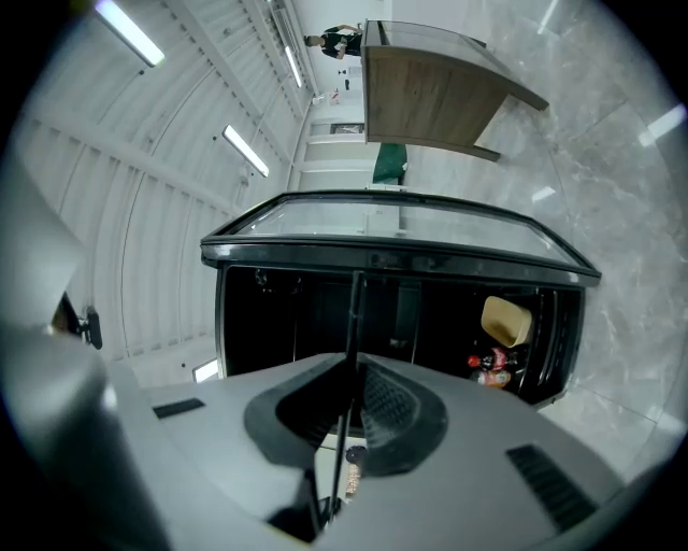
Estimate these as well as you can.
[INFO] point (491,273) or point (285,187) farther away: Point (285,187)
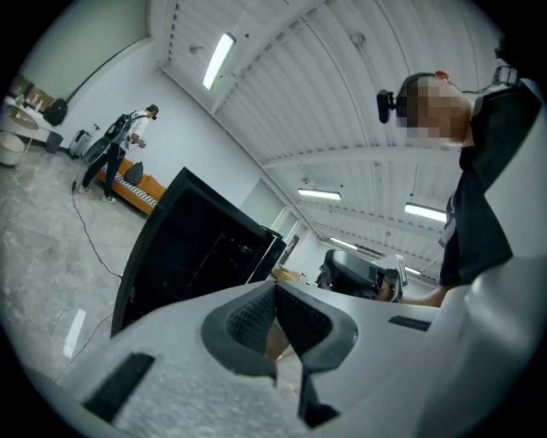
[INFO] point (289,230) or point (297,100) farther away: Point (289,230)
